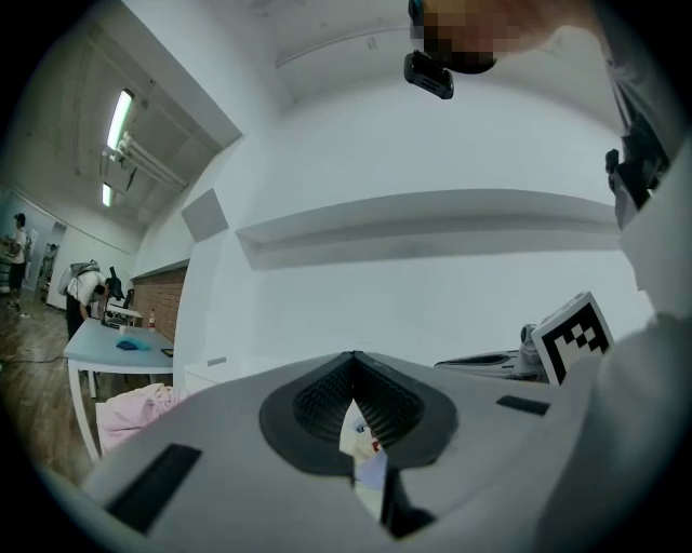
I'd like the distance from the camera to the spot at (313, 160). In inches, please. I'd say 25.2 inches.
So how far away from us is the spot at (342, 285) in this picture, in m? I'd estimate 0.597 meters.
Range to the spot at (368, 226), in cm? The spot at (368, 226) sits about 63.5 centimeters away.
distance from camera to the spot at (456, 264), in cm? It's 49.3 centimeters away.
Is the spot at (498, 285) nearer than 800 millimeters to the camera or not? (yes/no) yes
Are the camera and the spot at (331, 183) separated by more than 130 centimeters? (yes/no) no
